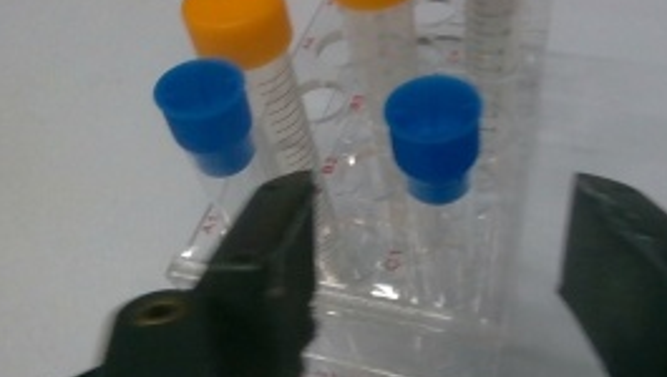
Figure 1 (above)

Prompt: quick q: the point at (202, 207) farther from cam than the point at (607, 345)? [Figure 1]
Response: yes

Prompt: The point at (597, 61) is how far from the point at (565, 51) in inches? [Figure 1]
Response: 0.6 inches

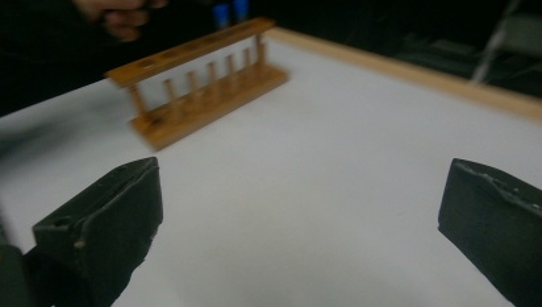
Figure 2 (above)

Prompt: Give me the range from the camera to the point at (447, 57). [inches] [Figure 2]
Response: 73.2 inches

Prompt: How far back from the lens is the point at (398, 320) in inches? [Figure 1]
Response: 4.8 inches

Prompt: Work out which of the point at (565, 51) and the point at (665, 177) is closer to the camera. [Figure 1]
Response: the point at (665, 177)

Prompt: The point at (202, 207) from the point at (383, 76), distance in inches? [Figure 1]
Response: 5.0 inches

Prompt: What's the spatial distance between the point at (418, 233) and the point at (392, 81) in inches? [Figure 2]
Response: 11.0 inches

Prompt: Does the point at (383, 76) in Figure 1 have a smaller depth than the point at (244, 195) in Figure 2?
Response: yes

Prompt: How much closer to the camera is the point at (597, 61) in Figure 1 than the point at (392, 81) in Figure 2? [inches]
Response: 8.0 inches

